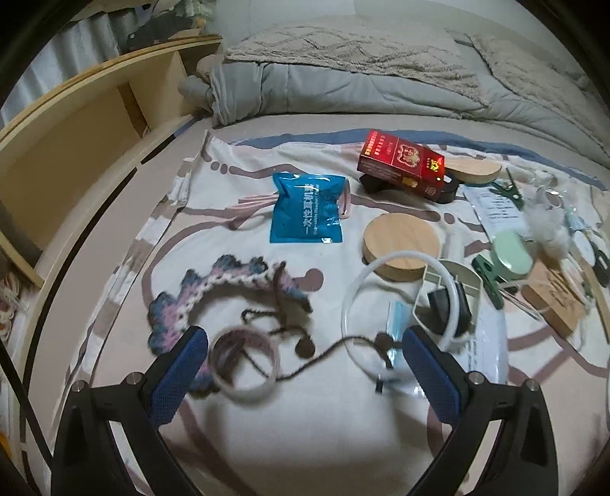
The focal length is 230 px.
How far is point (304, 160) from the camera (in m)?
0.27
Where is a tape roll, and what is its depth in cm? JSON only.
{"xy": [229, 343], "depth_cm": 13.6}
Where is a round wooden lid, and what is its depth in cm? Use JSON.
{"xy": [471, 171], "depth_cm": 21.2}
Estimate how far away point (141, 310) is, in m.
0.17
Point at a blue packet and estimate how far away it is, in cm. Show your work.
Pixel: (305, 212)
Edges: (306, 242), (309, 174)
Apparent span = √((309 − 306)² + (242 − 174)²) = 68 px
True span ≈ 6.2 cm
Distance from the camera = focal length × true span ÷ apparent span = 230 × 6.2 ÷ 68 = 21.0 cm
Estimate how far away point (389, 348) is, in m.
0.14
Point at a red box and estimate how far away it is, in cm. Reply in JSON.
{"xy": [388, 157], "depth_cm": 20.2}
